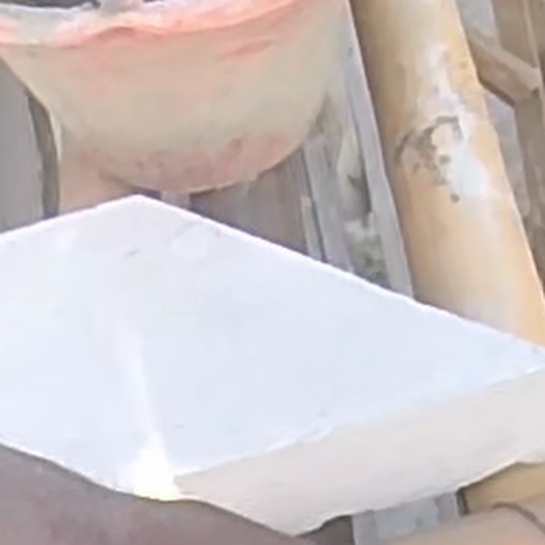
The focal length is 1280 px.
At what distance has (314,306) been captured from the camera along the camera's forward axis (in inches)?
27.19

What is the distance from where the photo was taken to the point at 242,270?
28.19 inches

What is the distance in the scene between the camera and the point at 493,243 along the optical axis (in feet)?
2.722

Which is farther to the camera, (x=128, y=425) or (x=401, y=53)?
(x=401, y=53)

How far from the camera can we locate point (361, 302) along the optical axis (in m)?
0.686

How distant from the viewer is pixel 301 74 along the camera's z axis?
0.833m

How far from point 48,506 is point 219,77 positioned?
0.515 meters

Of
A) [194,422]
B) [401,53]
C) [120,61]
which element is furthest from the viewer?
[401,53]

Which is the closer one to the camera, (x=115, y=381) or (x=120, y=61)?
(x=115, y=381)

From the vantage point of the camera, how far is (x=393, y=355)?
65.9 centimetres

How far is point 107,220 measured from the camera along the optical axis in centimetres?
76.3

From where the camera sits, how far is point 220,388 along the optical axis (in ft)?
2.204

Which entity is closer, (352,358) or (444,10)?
(352,358)

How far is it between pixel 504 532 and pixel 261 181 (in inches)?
12.93

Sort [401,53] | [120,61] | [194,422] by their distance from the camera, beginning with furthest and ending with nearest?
[401,53] > [120,61] > [194,422]

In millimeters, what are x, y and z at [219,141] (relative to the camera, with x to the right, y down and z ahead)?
(-35, -86, 863)

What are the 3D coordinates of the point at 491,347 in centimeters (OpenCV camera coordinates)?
(11.2, 3.8, 64.6)

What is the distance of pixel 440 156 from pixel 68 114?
251 millimetres

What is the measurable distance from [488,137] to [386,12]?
0.462ft

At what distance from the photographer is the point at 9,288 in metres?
0.743

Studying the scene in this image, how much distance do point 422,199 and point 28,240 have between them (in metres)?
0.268

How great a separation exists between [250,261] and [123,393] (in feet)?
0.334

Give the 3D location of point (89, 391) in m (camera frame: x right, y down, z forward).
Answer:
(-0.096, 0.063, 0.688)
